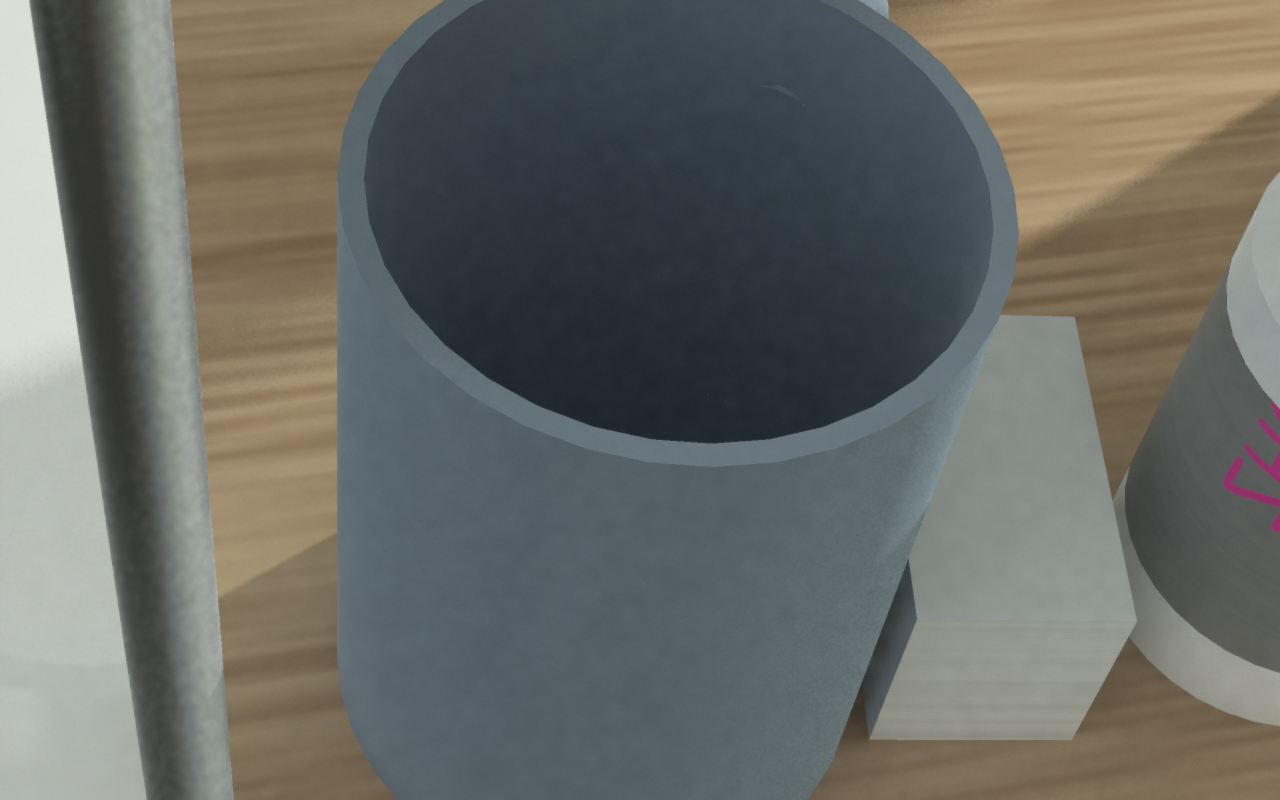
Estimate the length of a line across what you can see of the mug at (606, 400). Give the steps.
Real size ≈ 7.7 cm
Edge pixels: (337, 400), (967, 400)
Size in pixels = 967 − 337 = 630 px
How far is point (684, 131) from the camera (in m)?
0.31
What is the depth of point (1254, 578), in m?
0.33
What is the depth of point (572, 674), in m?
0.28
